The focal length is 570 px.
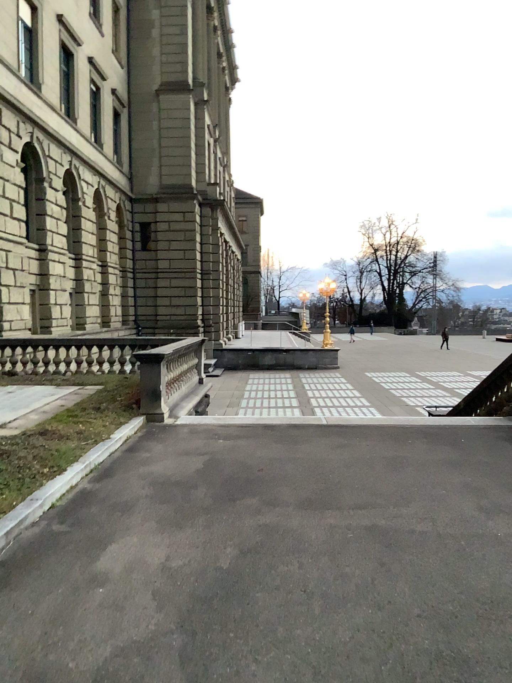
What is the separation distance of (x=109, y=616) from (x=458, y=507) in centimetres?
304

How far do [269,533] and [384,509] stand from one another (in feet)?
3.57

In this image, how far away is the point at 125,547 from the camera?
3955 mm

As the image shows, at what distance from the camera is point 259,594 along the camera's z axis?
328 centimetres

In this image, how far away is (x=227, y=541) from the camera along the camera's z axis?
4.05 meters

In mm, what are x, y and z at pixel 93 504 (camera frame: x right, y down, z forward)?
(-1367, 1440, 4793)

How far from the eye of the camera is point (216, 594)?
3.28 m

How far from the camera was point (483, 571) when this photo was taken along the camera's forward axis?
3631 millimetres

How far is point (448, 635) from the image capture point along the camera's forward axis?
2.89 metres

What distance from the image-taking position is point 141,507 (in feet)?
15.5

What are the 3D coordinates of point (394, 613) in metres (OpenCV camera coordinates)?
(0.76, 1.52, 3.08)

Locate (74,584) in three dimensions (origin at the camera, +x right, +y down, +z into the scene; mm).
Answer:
(-1083, 1503, 3402)

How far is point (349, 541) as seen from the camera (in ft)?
13.3

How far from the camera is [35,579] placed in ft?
11.4
